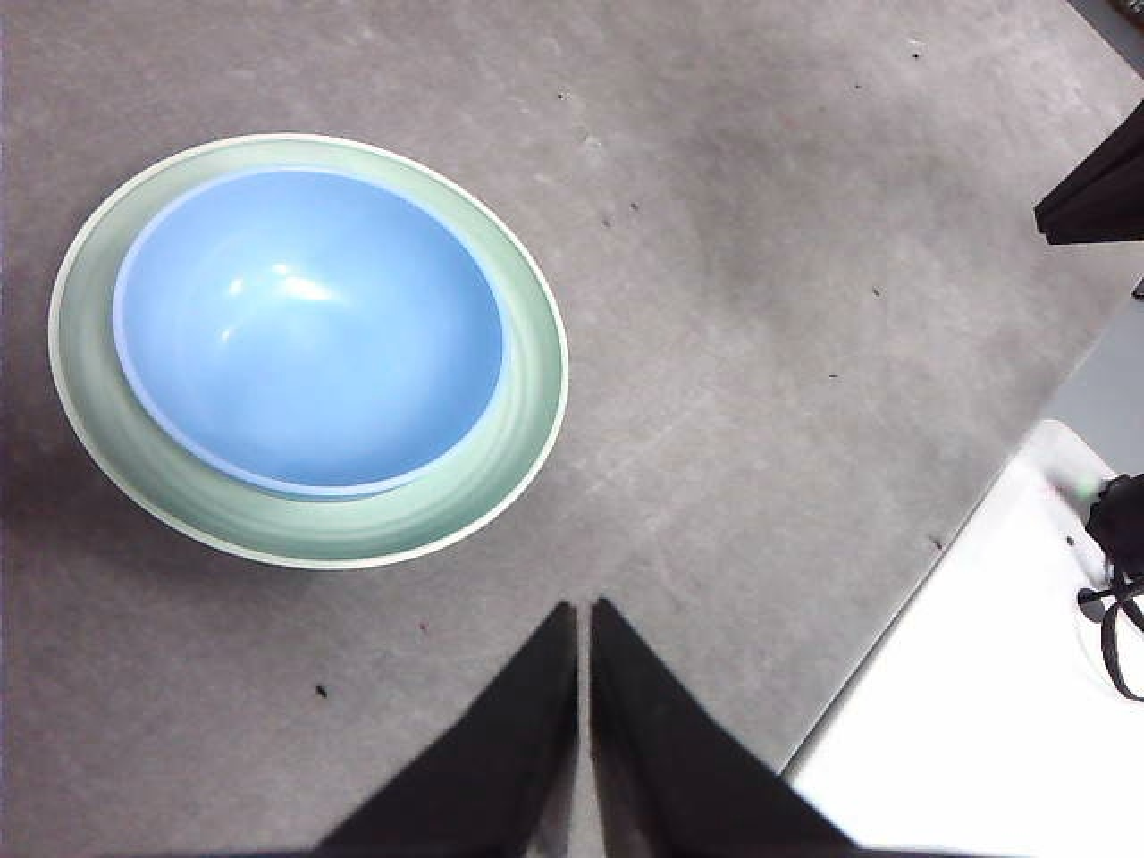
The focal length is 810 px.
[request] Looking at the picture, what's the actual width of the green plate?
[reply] 19.7 centimeters
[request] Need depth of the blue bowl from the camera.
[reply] 34.6 centimeters
